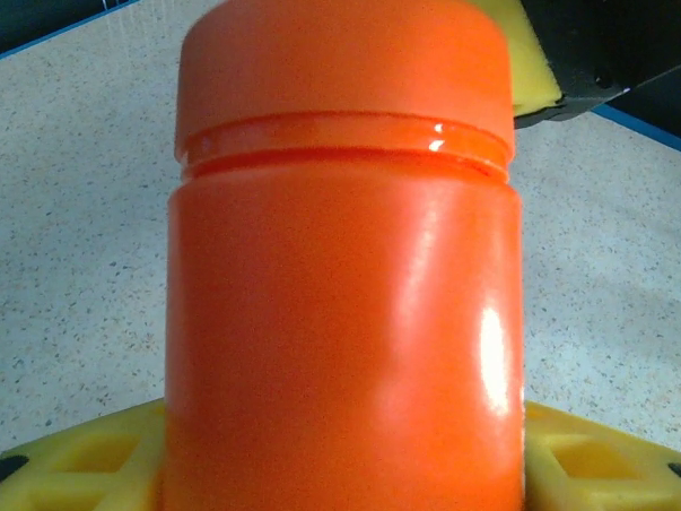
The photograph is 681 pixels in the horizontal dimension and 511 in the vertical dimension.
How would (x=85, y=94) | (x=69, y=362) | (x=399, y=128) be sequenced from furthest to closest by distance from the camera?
(x=85, y=94) → (x=69, y=362) → (x=399, y=128)

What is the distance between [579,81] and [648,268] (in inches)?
14.84

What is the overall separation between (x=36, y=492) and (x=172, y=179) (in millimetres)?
343

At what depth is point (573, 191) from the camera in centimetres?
45.3

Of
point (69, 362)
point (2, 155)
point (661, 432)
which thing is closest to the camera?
point (69, 362)

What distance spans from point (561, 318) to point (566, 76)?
289 mm

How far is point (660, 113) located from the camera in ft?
1.86

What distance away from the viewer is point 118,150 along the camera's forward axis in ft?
1.23

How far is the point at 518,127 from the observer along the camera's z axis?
0.13m

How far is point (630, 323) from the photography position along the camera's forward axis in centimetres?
36.3

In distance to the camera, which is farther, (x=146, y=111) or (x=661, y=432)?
(x=146, y=111)

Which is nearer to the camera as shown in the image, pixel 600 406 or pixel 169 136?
pixel 600 406

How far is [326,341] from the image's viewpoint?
49mm

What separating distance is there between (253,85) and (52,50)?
0.52m

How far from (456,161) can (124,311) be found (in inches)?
11.47

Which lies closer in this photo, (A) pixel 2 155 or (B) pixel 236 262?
(B) pixel 236 262

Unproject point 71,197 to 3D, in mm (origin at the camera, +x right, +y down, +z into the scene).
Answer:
(-210, -45, 338)

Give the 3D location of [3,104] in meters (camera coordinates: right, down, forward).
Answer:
(-0.299, -0.134, 0.383)

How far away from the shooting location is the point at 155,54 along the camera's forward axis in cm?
46.4

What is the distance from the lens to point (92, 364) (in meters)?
0.27

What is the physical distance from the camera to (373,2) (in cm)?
4.7

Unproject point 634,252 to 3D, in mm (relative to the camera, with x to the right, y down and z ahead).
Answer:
(278, -3, 414)

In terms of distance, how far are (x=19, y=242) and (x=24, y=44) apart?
284mm
